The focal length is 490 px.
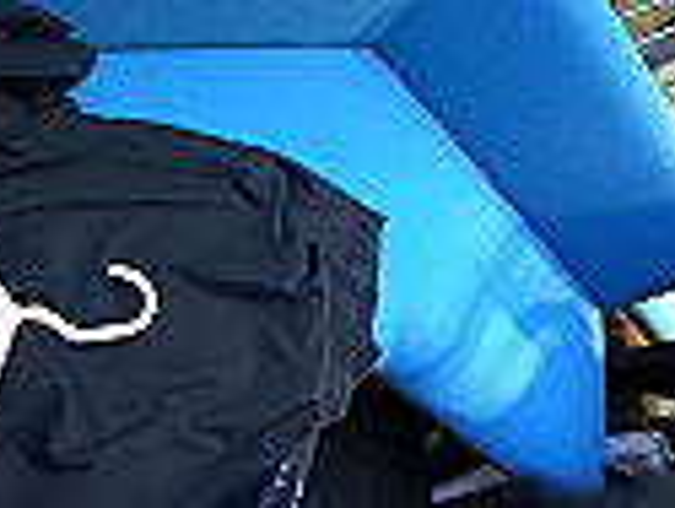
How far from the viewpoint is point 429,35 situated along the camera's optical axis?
2.851ft

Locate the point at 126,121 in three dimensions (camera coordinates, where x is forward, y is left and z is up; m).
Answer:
(0.494, 0.208, 0.131)

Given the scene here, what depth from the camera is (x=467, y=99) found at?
3.022 ft

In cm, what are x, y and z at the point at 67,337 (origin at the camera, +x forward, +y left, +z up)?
(37.8, 20.6, -6.4)

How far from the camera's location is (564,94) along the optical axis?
86.5 centimetres

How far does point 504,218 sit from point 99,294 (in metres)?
0.820

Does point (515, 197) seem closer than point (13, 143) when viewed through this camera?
No

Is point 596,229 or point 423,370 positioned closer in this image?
point 423,370

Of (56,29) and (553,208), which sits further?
(553,208)

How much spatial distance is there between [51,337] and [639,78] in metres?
0.960

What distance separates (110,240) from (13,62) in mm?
161

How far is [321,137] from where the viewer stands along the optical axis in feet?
2.366

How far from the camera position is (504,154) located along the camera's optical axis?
966 millimetres

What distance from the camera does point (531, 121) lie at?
2.991 ft

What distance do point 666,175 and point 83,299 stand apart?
100.1cm

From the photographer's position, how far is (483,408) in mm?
764

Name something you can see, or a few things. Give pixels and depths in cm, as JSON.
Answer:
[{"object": "bright blue upholstered sofa", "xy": [510, 175], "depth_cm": 99.5}]

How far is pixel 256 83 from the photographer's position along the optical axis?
68.1 cm
